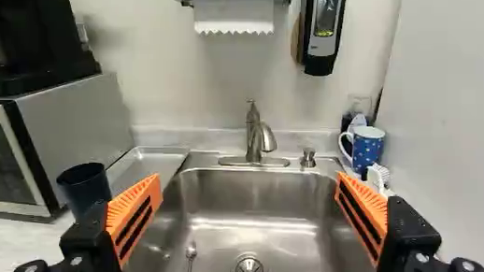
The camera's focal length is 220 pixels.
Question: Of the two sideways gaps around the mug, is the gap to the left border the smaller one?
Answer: no

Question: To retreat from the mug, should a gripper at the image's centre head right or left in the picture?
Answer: left

